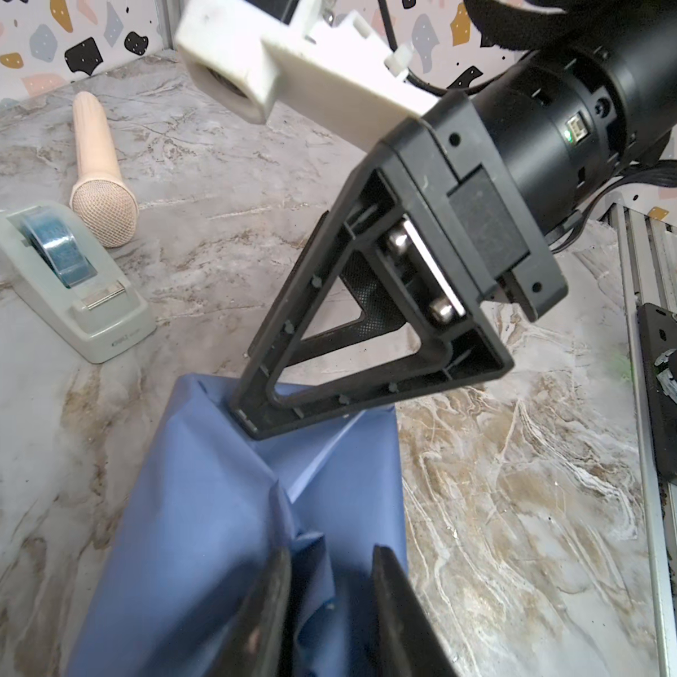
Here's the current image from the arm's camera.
To face the grey tape dispenser located at <74, 281> head-on, the hand should translate 17.3 cm to the left and 1.6 cm up.
In the gripper's forward direction, the gap from the tips to the grey tape dispenser located at <74, 281> measures 19.3 cm.
